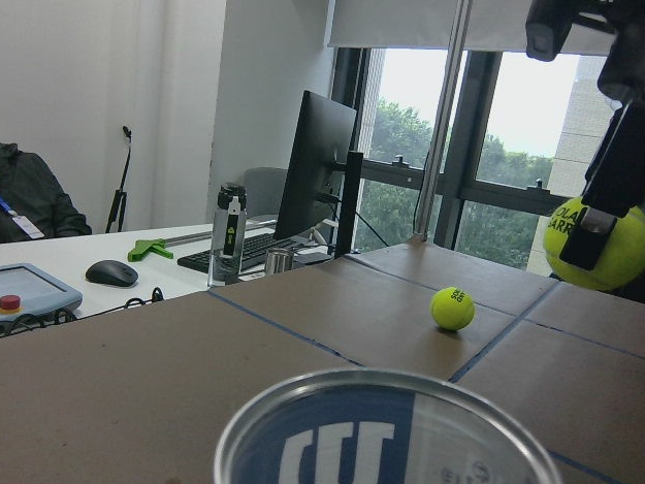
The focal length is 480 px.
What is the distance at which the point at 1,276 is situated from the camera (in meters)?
0.899

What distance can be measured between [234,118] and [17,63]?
40.52 inches

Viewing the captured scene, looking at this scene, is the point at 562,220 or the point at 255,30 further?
the point at 255,30

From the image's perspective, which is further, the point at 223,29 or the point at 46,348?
the point at 223,29

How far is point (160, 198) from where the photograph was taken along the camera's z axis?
262.8cm

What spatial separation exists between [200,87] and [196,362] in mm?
2066

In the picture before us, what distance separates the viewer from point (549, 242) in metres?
0.315

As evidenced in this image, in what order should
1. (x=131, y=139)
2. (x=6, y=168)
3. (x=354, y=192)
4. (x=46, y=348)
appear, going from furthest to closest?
1. (x=131, y=139)
2. (x=6, y=168)
3. (x=354, y=192)
4. (x=46, y=348)

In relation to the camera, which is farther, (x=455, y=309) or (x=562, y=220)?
(x=455, y=309)

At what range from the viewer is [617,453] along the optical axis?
0.495 metres

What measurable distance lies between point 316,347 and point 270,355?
7.0 centimetres

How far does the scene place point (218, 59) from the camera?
226.9 centimetres

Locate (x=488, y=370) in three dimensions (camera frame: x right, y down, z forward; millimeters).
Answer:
(222, 173, 641)

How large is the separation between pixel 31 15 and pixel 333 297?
2.294 metres

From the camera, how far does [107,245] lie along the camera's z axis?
1281mm

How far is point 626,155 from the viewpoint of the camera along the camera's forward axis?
0.269 metres

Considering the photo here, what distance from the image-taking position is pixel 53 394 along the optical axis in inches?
17.85

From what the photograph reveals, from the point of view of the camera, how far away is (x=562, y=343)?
785 mm

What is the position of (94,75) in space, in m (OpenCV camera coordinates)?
(-1.210, -0.882, 2.549)

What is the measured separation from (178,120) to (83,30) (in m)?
0.661

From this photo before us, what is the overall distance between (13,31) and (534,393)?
260.4cm

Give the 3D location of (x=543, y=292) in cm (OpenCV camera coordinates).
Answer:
(49.6, 11.4, 107.6)

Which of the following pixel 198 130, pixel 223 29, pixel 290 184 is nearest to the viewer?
pixel 290 184
